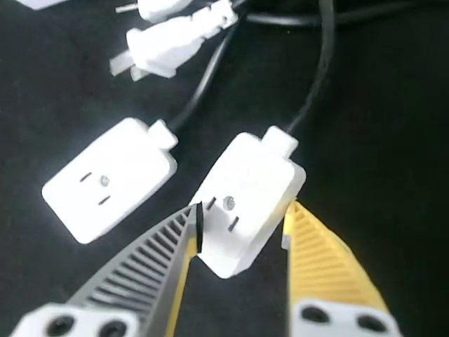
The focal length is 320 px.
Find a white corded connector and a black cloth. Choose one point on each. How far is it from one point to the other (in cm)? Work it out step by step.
White corded connector: pixel (127, 164), depth ≈ 12.4 cm
Black cloth: pixel (372, 152), depth ≈ 12.4 cm
Offset across the image ≈ 9.5 cm
Depth offset = 12.4 - 12.4 = 0.0 cm
Distance = √(offset across the image² + depth offset²) = √(9.5² + 0.0²) = 9.5 cm
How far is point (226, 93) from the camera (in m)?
0.131
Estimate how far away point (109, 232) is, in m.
0.149
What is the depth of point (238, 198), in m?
0.115
